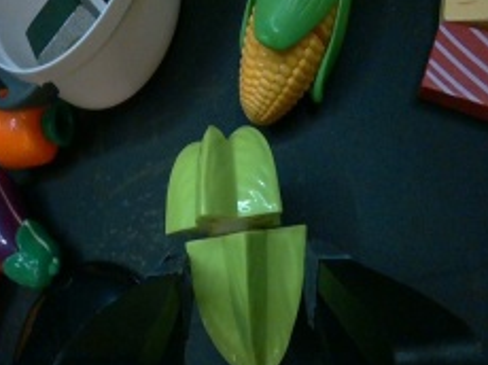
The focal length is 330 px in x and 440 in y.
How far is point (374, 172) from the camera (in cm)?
16.0
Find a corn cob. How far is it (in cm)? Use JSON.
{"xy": [272, 81], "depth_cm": 15.7}
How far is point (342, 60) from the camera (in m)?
0.172
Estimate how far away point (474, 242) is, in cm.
14.2
